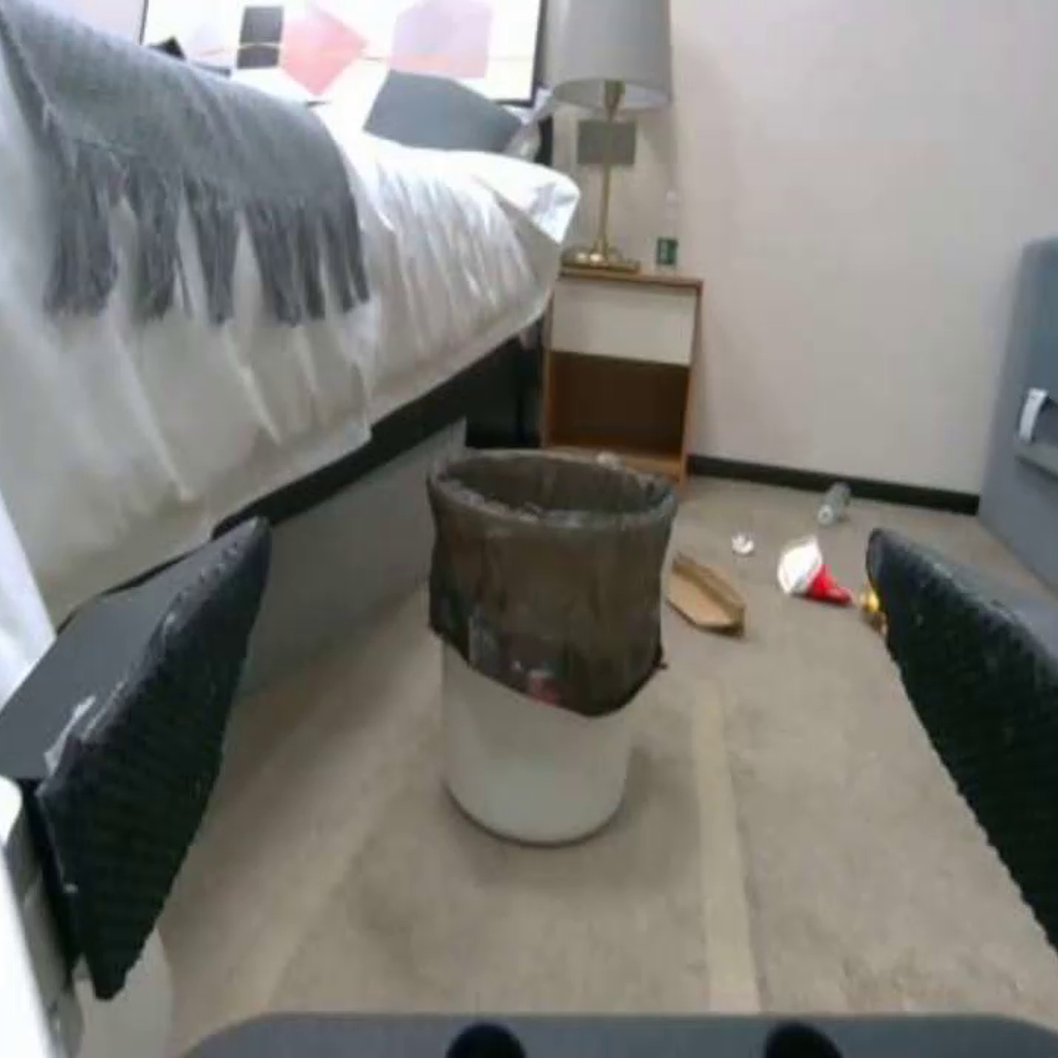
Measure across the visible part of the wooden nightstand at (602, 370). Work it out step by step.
Real size ≈ 38.3 cm
Opposite edges: (544, 365), (691, 379)
Size in pixels = √((691 - 544)² + (379 - 365)²) = 148 px
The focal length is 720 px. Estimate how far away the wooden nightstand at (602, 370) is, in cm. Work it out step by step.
Depth = focal length × real size / size in pixels = 720 × 38.3 / 148 = 186.3 cm
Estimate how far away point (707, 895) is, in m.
0.658
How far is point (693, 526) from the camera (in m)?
1.664
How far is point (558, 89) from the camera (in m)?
1.844
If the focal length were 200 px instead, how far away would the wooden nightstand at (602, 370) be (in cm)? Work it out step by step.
Depth = focal length × real size / size in pixels = 200 × 38.3 / 148 = 51.8 cm
